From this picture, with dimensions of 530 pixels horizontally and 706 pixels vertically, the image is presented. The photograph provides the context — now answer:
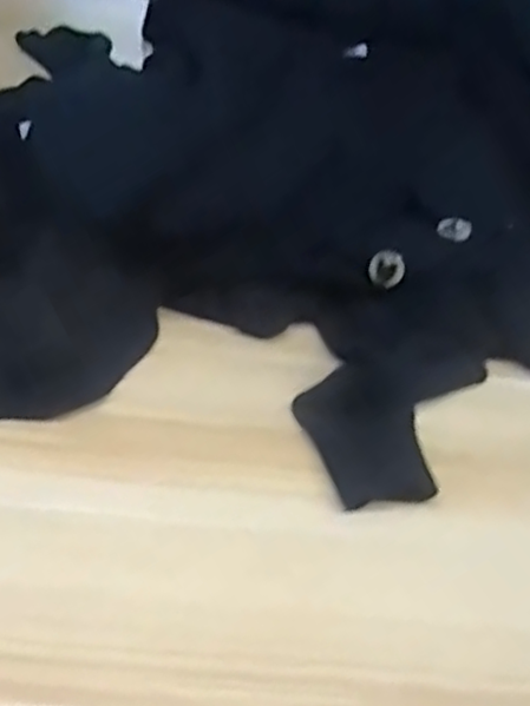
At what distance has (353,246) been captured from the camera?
25.79 inches

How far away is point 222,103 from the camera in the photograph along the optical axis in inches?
25.12

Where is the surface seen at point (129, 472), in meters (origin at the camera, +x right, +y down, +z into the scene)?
(-0.096, 0.084, 0.537)

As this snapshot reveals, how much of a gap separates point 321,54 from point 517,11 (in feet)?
0.632

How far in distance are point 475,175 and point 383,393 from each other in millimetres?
229

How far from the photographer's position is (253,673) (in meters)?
0.447

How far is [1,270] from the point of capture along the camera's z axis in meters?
0.615

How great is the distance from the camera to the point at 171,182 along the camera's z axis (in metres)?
0.624

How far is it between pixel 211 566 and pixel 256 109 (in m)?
0.373

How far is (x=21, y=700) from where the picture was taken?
1.354 ft

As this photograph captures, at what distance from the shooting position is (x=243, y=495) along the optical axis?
1.769ft

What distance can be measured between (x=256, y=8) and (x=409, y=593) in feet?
1.581

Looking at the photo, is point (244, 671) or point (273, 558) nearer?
point (244, 671)

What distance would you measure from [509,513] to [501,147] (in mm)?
326

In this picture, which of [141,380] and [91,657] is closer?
[91,657]

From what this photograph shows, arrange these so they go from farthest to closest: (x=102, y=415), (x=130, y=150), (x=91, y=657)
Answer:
(x=130, y=150)
(x=102, y=415)
(x=91, y=657)

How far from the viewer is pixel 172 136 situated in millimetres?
625

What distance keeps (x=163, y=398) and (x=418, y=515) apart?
0.206m

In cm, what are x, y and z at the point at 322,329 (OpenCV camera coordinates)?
(4.7, -1.8, 65.2)

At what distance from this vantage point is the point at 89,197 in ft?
2.052

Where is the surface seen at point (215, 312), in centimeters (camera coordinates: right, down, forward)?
(-4.1, -3.2, 64.4)

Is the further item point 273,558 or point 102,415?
point 102,415

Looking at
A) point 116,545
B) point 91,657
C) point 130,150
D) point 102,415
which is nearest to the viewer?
point 91,657
